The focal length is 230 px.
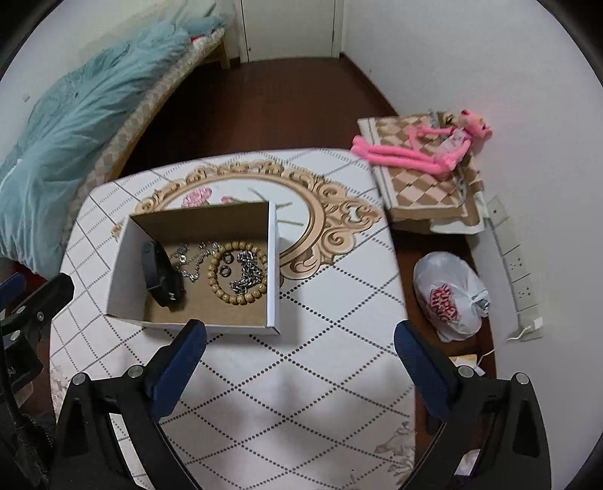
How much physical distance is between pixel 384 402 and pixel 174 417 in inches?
9.26

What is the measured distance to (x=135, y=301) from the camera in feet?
0.723

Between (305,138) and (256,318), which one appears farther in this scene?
(305,138)

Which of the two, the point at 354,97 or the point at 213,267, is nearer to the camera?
the point at 213,267

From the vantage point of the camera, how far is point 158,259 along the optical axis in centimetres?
21.7

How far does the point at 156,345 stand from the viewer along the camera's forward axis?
0.224 meters

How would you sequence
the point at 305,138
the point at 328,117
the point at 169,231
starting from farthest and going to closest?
the point at 328,117 → the point at 305,138 → the point at 169,231

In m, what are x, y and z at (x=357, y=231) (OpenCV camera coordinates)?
(0.071, -0.031, 0.284)

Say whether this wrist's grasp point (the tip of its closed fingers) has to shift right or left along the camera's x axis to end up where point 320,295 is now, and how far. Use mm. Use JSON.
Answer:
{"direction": "right", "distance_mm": 22}

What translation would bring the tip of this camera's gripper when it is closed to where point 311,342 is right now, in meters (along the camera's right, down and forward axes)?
(0.011, 0.053, 0.101)

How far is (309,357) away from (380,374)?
0.261 ft

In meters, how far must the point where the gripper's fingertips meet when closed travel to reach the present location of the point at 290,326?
0.115

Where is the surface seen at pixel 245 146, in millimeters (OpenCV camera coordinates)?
(-254, -518, 989)

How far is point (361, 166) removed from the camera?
1.089ft

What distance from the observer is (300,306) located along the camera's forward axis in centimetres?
24.7

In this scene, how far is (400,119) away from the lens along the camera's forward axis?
0.712 m

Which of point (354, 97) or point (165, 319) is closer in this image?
point (165, 319)

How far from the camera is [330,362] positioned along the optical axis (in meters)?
0.221

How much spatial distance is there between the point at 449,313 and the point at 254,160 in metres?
0.569

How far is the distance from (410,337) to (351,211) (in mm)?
225

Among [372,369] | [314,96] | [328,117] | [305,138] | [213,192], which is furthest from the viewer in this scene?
[314,96]

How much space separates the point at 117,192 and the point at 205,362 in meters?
0.351

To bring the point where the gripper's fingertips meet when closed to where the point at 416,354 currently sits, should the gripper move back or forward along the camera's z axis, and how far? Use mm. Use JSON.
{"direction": "back", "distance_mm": 44}

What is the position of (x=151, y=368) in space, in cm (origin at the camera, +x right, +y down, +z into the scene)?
(-5.5, 4.2, 6.6)

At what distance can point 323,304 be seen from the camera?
9.73 inches

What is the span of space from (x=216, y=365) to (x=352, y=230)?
0.225m

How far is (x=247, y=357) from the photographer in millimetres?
224
